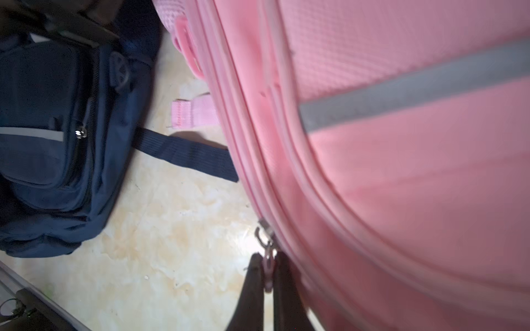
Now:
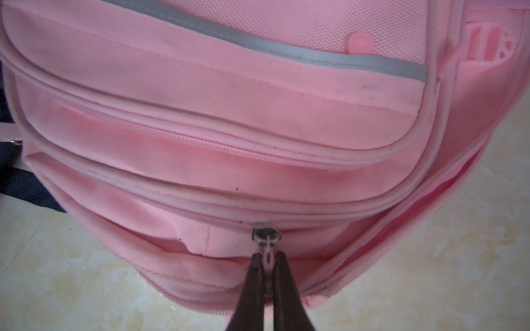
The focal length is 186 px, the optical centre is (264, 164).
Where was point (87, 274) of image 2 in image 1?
[194, 226]
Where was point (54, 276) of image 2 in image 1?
[172, 223]
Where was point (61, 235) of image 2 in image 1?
[175, 188]
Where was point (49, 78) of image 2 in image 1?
out of view
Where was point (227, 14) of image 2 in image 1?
out of view
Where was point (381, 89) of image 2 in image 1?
out of view
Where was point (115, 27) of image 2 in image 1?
out of view
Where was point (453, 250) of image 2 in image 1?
out of view
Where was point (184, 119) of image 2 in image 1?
out of view
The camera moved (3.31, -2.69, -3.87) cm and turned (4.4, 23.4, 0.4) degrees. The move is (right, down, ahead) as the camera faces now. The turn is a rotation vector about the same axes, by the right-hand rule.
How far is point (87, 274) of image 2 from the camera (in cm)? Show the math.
In image 1: (194, 226)
Lens distortion: small, but non-square pixels can throw off triangulation
Estimated depth ≈ 17.7 cm
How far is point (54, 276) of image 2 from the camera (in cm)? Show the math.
In image 1: (172, 223)
Lens distortion: small, but non-square pixels can throw off triangulation
Estimated depth ≈ 17.7 cm
